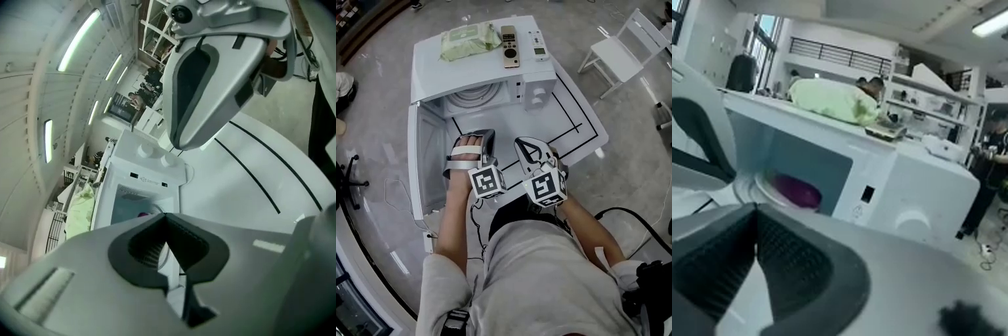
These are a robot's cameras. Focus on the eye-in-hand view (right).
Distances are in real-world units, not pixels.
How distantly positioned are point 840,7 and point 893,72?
1382 mm

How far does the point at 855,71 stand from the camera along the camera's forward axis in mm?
3705

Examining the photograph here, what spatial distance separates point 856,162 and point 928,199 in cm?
9.7

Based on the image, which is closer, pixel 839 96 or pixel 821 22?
pixel 839 96

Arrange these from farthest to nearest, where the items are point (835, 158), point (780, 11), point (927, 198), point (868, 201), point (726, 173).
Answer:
point (780, 11), point (835, 158), point (868, 201), point (927, 198), point (726, 173)

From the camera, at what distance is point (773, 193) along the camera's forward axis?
1.423 ft

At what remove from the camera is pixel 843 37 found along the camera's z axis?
3.459m

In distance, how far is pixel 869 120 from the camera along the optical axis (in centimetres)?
35.6

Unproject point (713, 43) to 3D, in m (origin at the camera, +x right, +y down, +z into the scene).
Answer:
(-1.867, -1.882, 2.197)

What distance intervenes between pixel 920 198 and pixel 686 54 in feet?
10.994

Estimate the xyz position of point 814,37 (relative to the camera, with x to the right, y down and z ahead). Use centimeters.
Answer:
(-34.6, -255.5, 341.8)

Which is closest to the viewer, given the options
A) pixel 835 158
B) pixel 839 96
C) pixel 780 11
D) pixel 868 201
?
pixel 868 201

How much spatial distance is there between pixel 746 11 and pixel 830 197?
13.156ft

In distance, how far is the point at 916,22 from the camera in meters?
2.851

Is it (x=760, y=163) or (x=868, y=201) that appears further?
(x=760, y=163)

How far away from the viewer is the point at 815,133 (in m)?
0.280

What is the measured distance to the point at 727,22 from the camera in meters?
2.574

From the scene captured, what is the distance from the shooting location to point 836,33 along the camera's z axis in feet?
11.240

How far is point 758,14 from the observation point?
2.702 meters

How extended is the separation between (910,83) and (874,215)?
3.346m

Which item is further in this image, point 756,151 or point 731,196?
point 756,151

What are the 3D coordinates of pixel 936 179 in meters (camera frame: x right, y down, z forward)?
(0.099, 0.014, 0.218)

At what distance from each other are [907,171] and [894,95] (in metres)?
3.535
